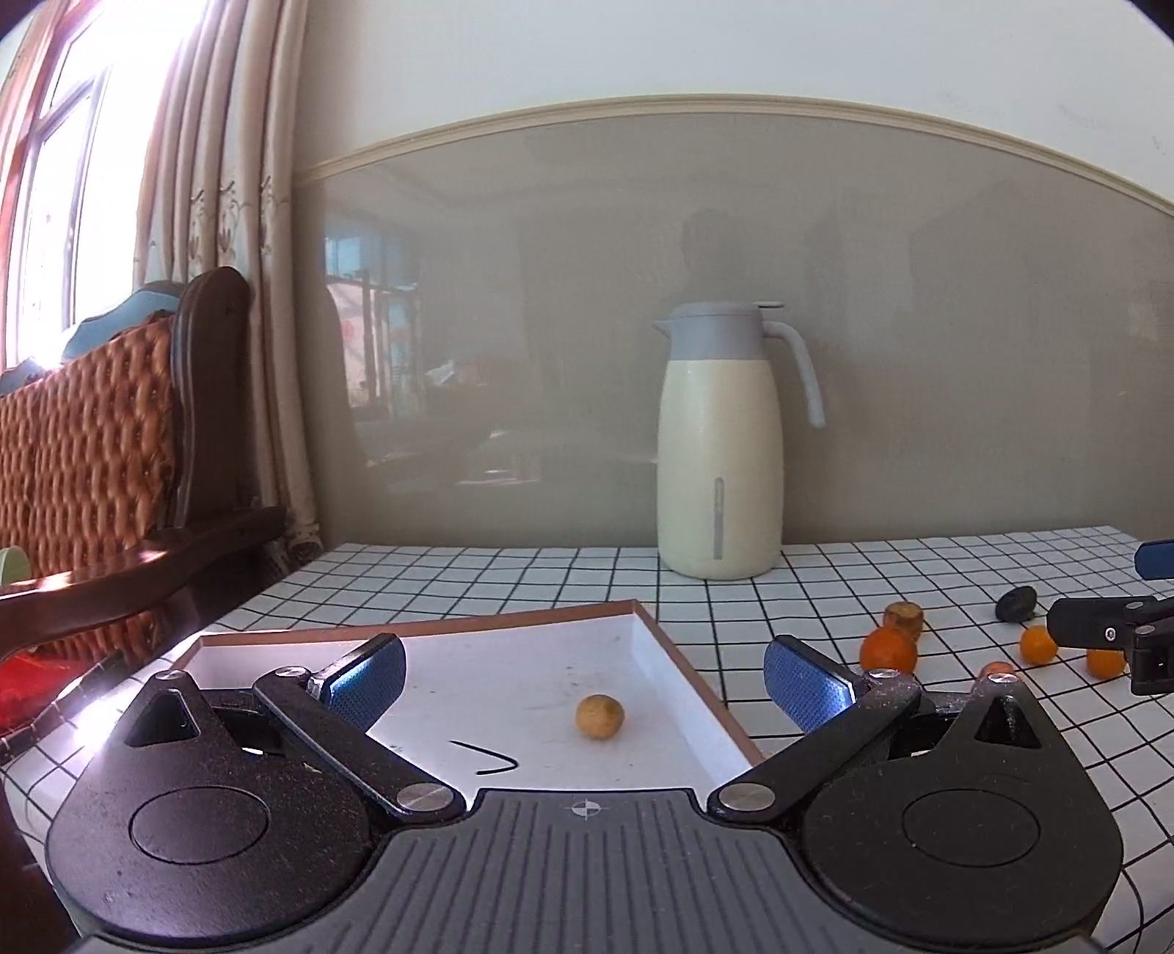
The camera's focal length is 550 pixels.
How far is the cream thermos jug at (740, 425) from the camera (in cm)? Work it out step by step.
True span ≈ 26.4 cm
Endpoints: (739, 303), (742, 578)
Span in pixels = √((742 - 739)² + (578 - 303)²) = 275 px
Depth = focal length × true span / span in pixels = 550 × 26.4 / 275 = 52.8 cm
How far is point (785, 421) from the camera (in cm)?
61.4
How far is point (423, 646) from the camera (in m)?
0.36
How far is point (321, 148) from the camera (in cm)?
62.1
